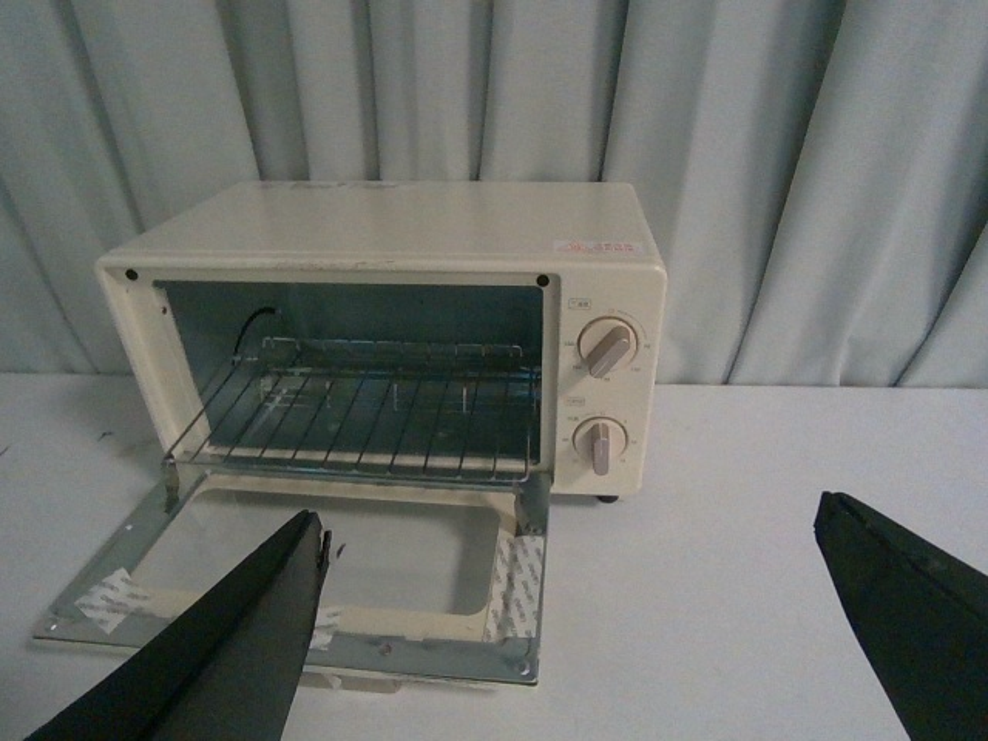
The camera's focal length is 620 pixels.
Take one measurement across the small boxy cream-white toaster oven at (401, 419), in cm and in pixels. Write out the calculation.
True size ≈ 35.3 cm
Opposite edges: (141, 386), (644, 450)
Size in pixels = √((644 - 141)² + (450 - 386)²) = 507 px
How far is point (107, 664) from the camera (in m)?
0.363
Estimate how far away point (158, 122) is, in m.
0.498
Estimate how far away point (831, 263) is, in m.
0.539
